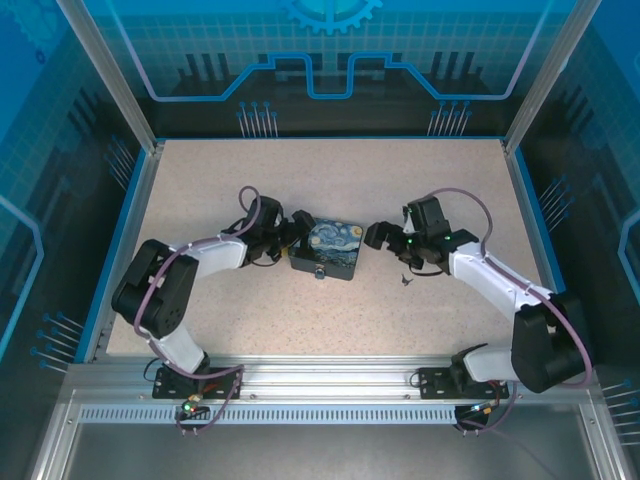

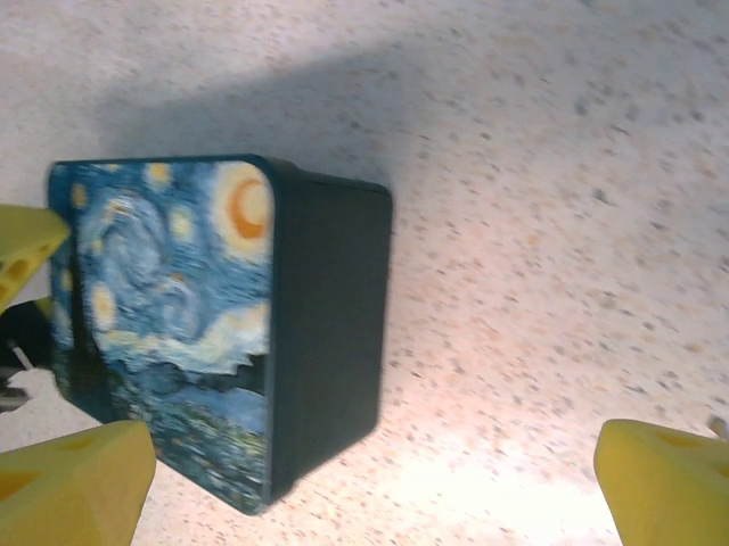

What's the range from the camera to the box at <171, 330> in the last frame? 17.7 centimetres
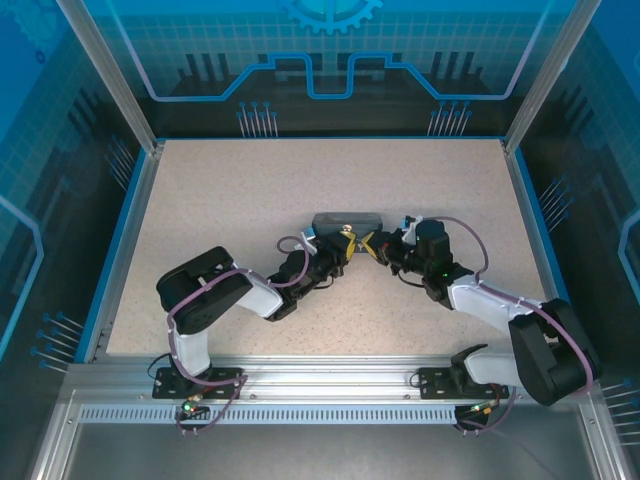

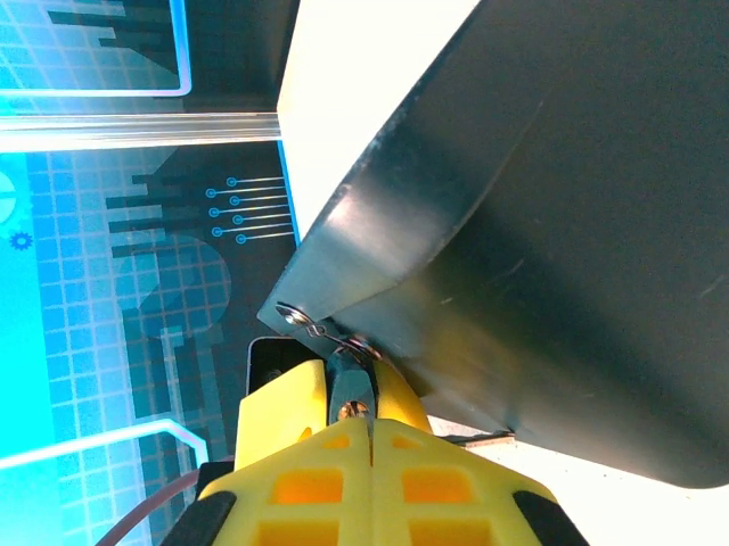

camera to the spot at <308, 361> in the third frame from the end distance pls 15.9 centimetres
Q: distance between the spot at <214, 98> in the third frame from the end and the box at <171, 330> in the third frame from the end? 15.6 centimetres
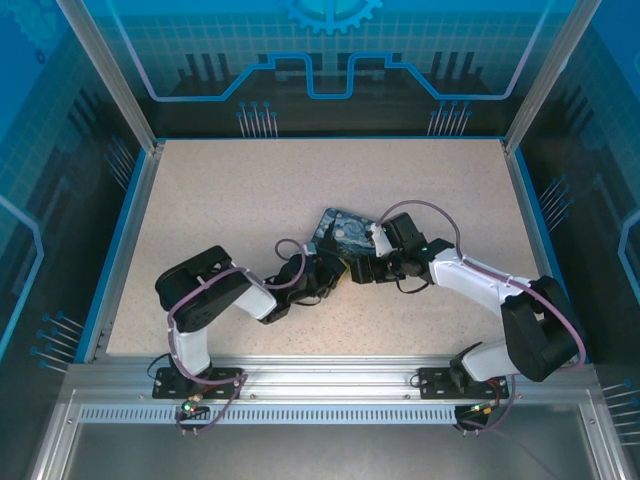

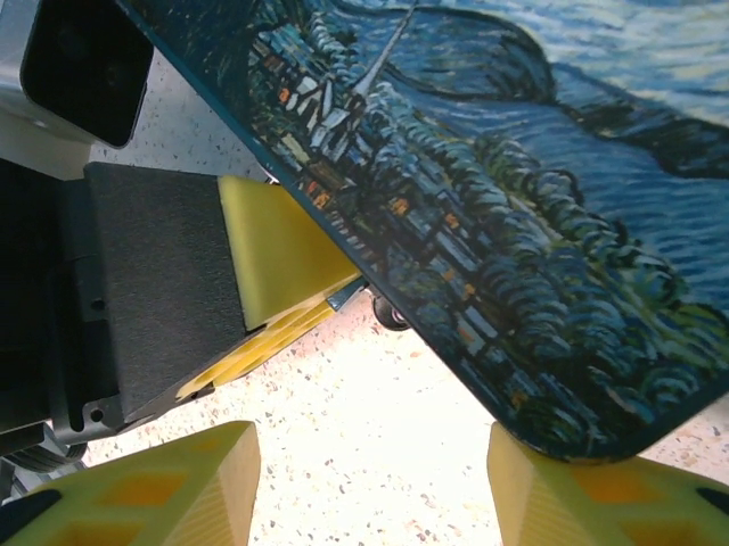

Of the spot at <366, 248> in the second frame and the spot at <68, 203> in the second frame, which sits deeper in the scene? the spot at <68, 203> in the second frame
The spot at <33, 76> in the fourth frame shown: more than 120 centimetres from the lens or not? no
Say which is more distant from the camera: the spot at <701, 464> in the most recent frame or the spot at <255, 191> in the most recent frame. the spot at <701, 464> in the most recent frame
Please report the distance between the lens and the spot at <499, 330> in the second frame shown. 17.9 centimetres
